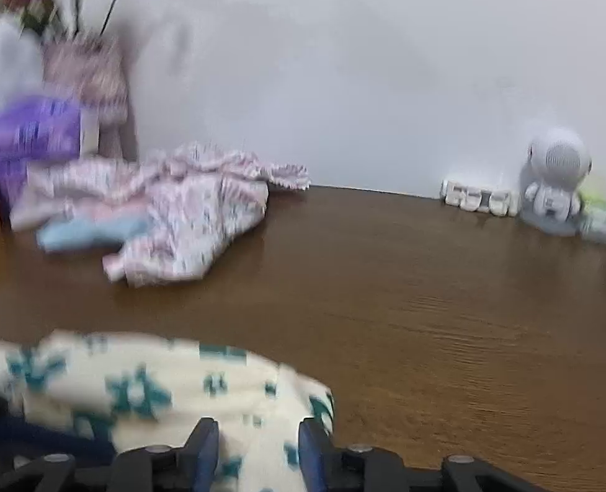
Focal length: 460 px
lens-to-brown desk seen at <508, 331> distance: 311 mm.
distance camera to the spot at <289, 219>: 522 mm.
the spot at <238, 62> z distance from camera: 649 mm.
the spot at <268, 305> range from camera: 335 mm.
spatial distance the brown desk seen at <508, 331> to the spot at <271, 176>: 373 mm.
